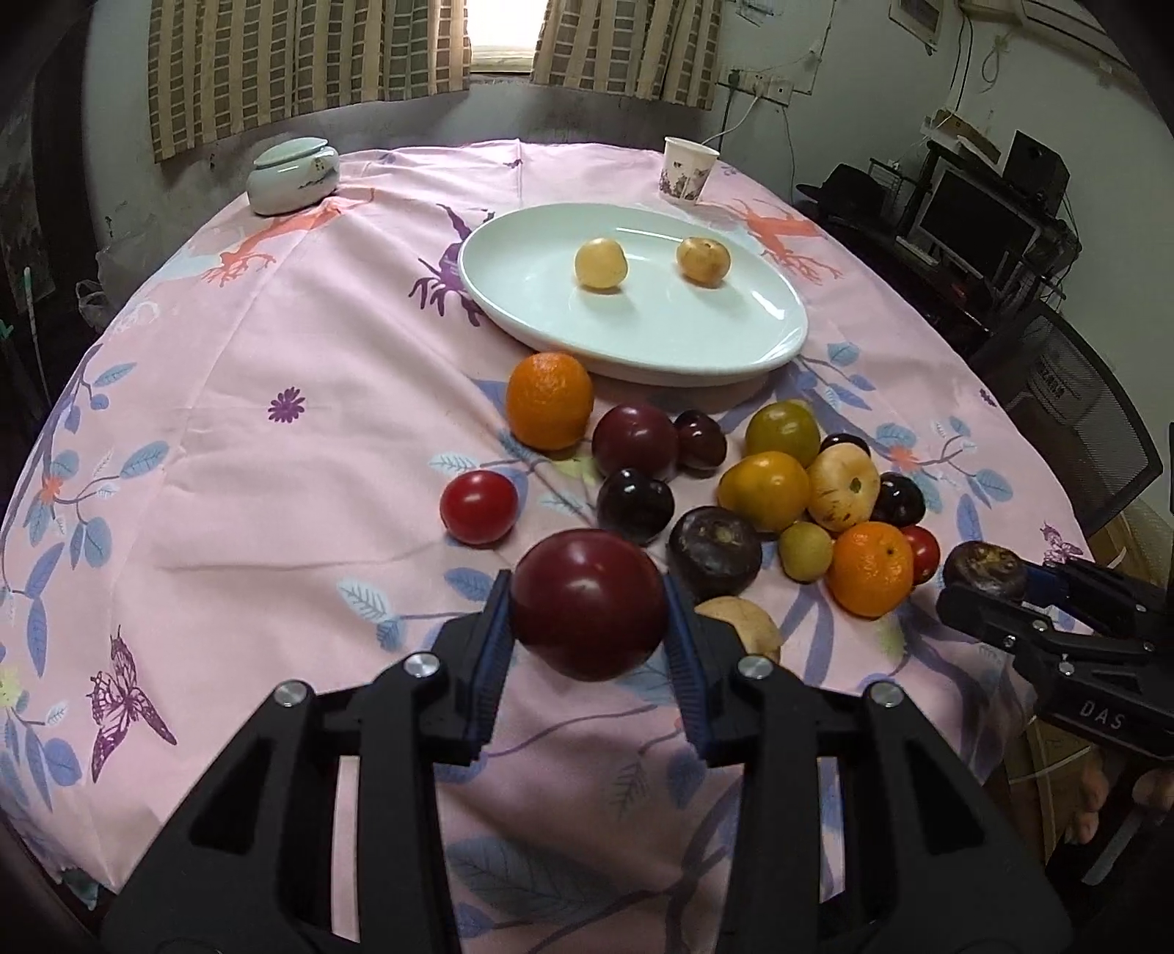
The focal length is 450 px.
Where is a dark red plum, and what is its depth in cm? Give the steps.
Pixel: (588, 602)
Endpoints: (513, 604), (667, 604)
Apparent size = 667 - 513 = 154 px
Real size: about 3.7 cm
Distance = focal length * real size / apparent size = 450 * 3.7 / 154 = 10.8 cm
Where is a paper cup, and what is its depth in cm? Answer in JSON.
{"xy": [688, 171], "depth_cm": 46.5}
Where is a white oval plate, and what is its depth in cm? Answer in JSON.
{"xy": [734, 346], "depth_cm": 29.3}
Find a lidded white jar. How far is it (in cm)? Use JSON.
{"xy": [292, 177], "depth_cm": 38.6}
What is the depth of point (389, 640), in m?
0.149
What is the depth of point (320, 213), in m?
0.400
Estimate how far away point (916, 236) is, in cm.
113.0
